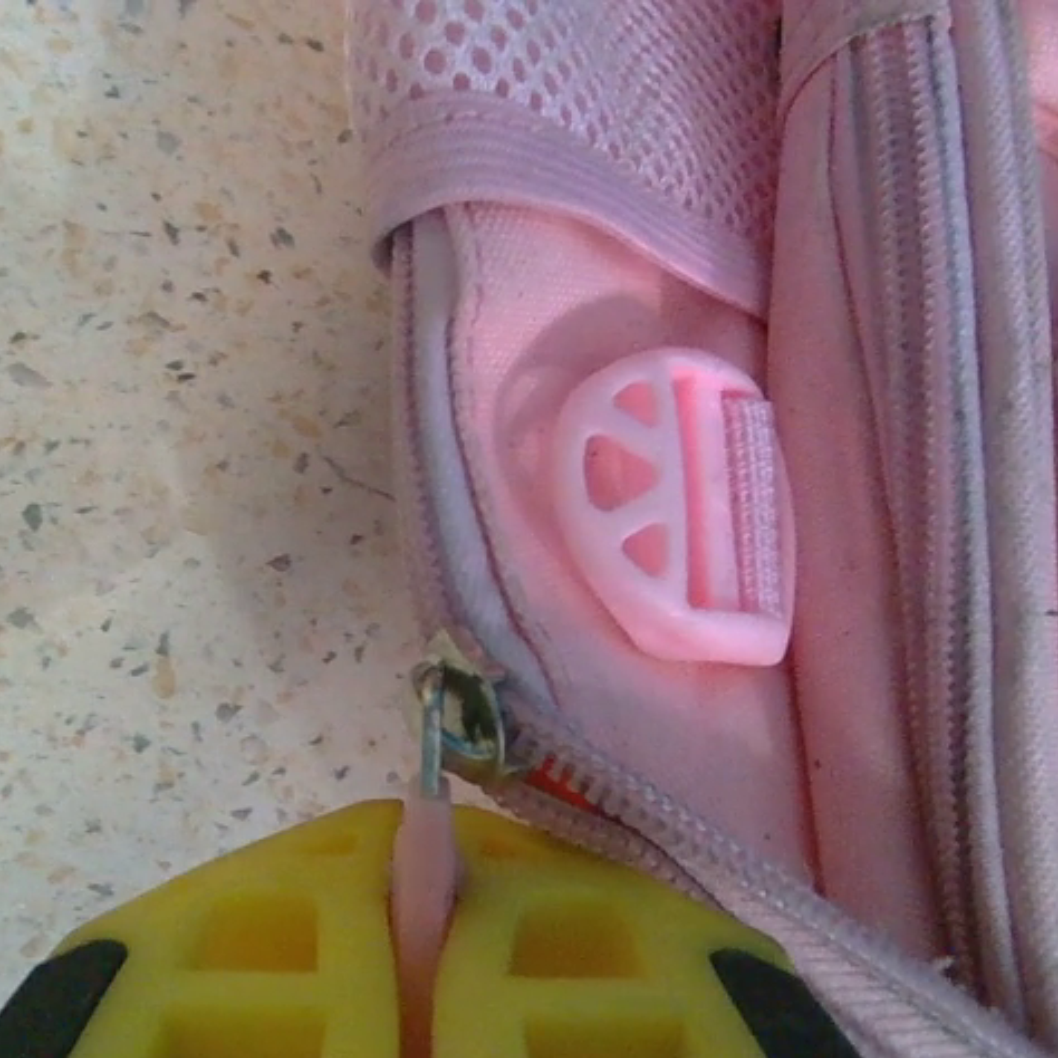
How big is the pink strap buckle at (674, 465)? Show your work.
Physical span: about 3.6 cm
Opposite edges: (674, 349), (674, 659)
Span in the image = 659 - 349 = 310 px
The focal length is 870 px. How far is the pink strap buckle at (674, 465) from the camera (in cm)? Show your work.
Depth = focal length * physical span / span in the image = 870 * 3.6 / 310 = 10.1 cm
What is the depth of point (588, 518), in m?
0.093
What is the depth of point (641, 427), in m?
0.097
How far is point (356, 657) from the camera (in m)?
0.139
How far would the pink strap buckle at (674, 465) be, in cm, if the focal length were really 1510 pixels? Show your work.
Depth = focal length * physical span / span in the image = 1510 * 3.6 / 310 = 17.5 cm
